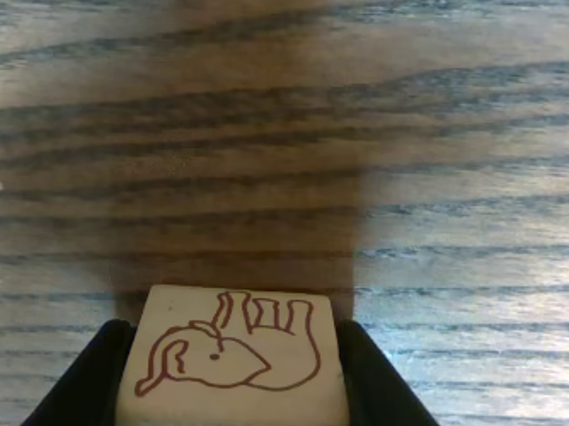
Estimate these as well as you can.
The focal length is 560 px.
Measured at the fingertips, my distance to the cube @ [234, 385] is 2.2 cm.
